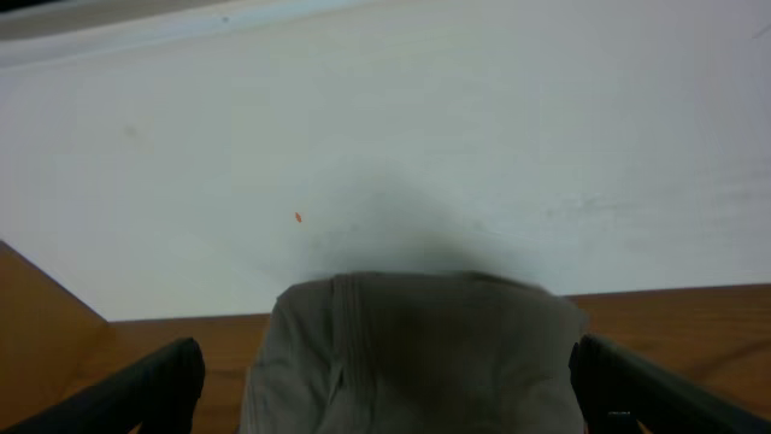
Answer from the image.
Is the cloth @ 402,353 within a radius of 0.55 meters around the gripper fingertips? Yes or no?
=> yes
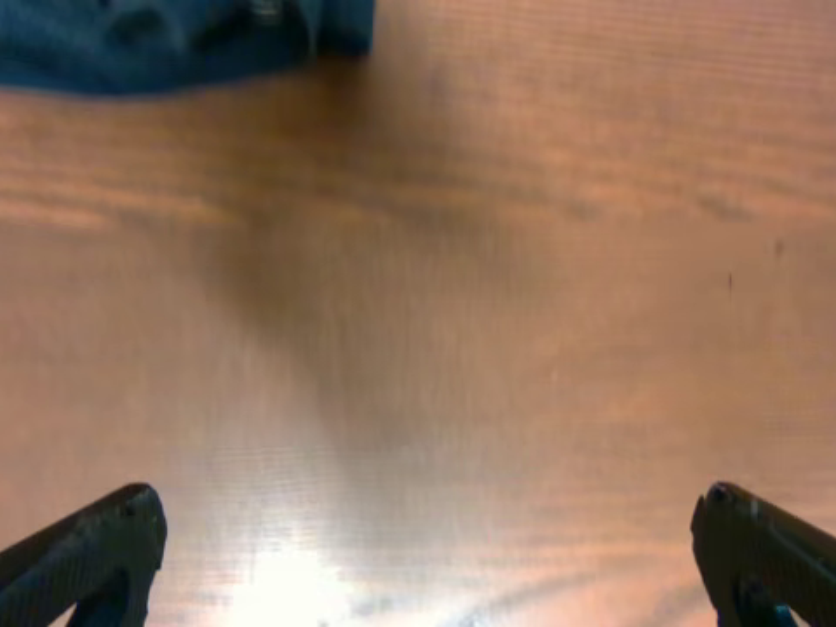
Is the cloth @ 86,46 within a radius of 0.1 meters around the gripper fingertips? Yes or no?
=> no
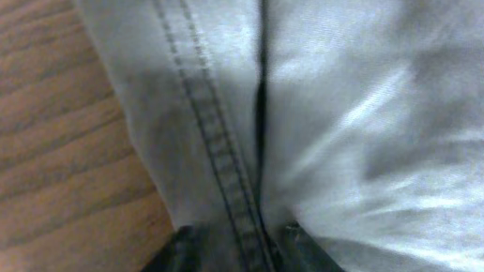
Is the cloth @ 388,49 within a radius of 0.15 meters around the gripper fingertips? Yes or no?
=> yes
